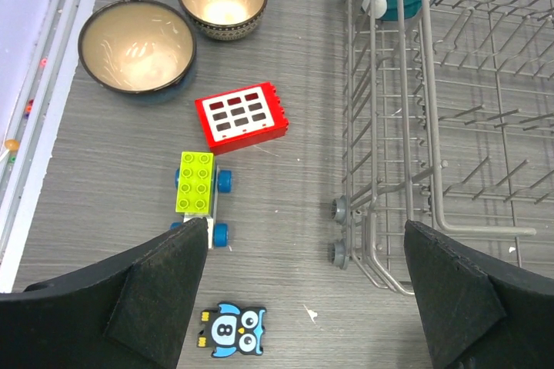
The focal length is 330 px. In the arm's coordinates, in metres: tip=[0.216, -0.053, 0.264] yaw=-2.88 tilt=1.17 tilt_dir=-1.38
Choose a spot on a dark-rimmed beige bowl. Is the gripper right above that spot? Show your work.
Dark-rimmed beige bowl: pixel (137, 44)
Going straight down, the gripper lands at: (274, 264)
Offset right in the picture ~ -0.173 m
Offset up in the picture ~ 0.253 m
Picture right, in the arm's axes = (cos(yaw), sin(yaw)) = (cos(-2.88), sin(-2.88)) = (-0.966, -0.259)
Picture up, in the arm's axes = (-sin(yaw), cos(yaw)) = (0.259, -0.966)
Move = offset right * picture right + offset up * picture up = -0.173 * (-0.966, -0.259) + 0.253 * (0.259, -0.966) = (0.233, -0.200) m
Goal = tip + move = (0.216, -0.053) + (0.233, -0.200) = (0.449, -0.253) m
Length of the move = sqrt(0.233**2 + (-0.200)**2) = 0.307 m
Lined up (within 0.02 m)? 0.307 >= 0.02, so no
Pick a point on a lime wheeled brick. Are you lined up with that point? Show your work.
Lime wheeled brick: pixel (196, 165)
Going straight down, the gripper lands at: (274, 264)
Offset right in the picture ~ -0.086 m
Offset up in the picture ~ 0.093 m
Picture right, in the arm's axes = (cos(yaw), sin(yaw)) = (cos(-2.88), sin(-2.88)) = (-0.966, -0.259)
Picture up, in the arm's axes = (-sin(yaw), cos(yaw)) = (0.259, -0.966)
Move = offset right * picture right + offset up * picture up = -0.086 * (-0.966, -0.259) + 0.093 * (0.259, -0.966) = (0.107, -0.068) m
Goal = tip + move = (0.216, -0.053) + (0.107, -0.068) = (0.323, -0.121) m
Length of the move = sqrt(0.107**2 + (-0.068)**2) = 0.127 m
Lined up (within 0.02 m)? 0.127 >= 0.02, so no
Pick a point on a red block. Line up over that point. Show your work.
Red block: pixel (244, 121)
Going straight down, the gripper lands at: (274, 264)
Offset right in the picture ~ -0.041 m
Offset up in the picture ~ 0.163 m
Picture right, in the arm's axes = (cos(yaw), sin(yaw)) = (cos(-2.88), sin(-2.88)) = (-0.966, -0.259)
Picture up, in the arm's axes = (-sin(yaw), cos(yaw)) = (0.259, -0.966)
Move = offset right * picture right + offset up * picture up = -0.041 * (-0.966, -0.259) + 0.163 * (0.259, -0.966) = (0.082, -0.147) m
Goal = tip + move = (0.216, -0.053) + (0.082, -0.147) = (0.298, -0.200) m
Length of the move = sqrt(0.082**2 + (-0.147)**2) = 0.168 m
Lined up before the move (within 0.02 m)? 0.168 >= 0.02, so no
